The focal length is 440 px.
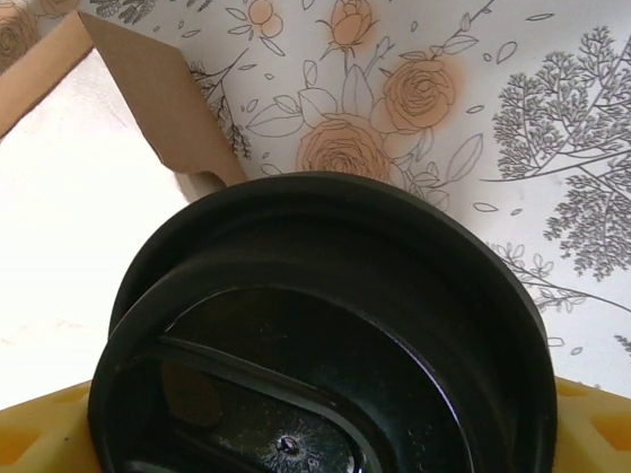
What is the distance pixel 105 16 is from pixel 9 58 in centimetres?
6.2

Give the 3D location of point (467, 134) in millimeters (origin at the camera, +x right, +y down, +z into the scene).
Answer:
(58, -39, 169)

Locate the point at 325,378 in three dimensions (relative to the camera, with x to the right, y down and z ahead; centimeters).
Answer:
(0.2, 2.3, 7.1)

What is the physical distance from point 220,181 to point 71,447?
4.66 inches

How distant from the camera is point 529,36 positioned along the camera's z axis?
6.17 inches

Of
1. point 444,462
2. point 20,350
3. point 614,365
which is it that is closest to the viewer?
point 444,462

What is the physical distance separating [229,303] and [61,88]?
5.27 inches

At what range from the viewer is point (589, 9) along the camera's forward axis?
150mm

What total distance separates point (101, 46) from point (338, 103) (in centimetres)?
9.0

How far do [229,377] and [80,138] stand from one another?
0.13 m

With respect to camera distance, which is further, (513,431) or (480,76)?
(480,76)

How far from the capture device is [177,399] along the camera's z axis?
0.268 feet

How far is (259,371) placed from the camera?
7.2 centimetres

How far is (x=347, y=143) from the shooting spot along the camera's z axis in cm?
18.2

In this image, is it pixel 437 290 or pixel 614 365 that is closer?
pixel 437 290

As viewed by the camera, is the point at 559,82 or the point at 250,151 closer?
the point at 559,82

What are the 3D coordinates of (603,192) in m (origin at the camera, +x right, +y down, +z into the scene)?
(0.105, -0.016, 0.160)

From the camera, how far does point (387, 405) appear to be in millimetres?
70

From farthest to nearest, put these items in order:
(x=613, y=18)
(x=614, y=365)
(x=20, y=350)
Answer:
(x=20, y=350) > (x=614, y=365) > (x=613, y=18)

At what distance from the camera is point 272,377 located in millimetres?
72

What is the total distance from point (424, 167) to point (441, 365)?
0.406 feet

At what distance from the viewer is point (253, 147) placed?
0.633ft

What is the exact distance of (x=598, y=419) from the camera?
0.236 ft
